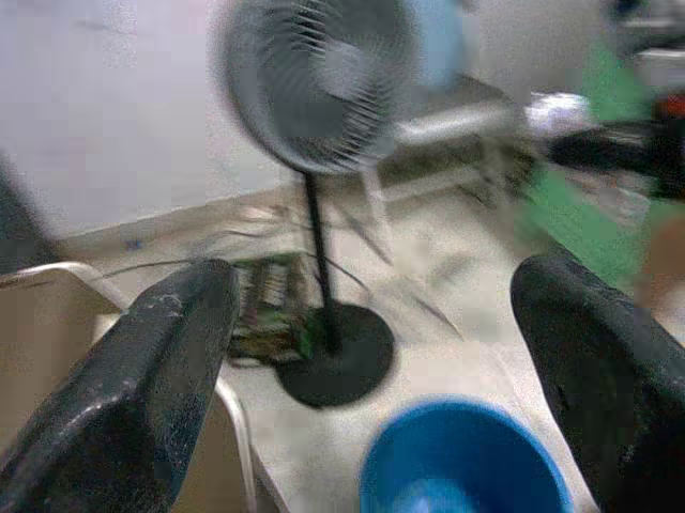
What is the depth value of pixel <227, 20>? about 0.460 m
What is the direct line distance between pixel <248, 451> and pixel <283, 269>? about 0.673 m
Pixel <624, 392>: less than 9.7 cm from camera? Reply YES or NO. YES
